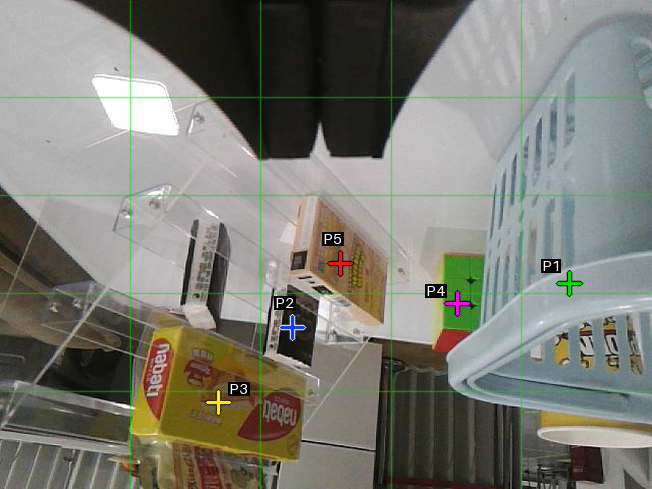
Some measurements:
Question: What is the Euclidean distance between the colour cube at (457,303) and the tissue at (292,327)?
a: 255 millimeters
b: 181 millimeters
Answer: b

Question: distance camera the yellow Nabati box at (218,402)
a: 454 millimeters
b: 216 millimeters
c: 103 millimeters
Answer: a

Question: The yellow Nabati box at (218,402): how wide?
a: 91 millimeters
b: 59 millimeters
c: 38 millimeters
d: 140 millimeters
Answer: a

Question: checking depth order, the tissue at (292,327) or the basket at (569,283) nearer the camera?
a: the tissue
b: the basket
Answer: b

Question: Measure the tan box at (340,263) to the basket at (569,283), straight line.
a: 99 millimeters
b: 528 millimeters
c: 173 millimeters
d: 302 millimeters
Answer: d

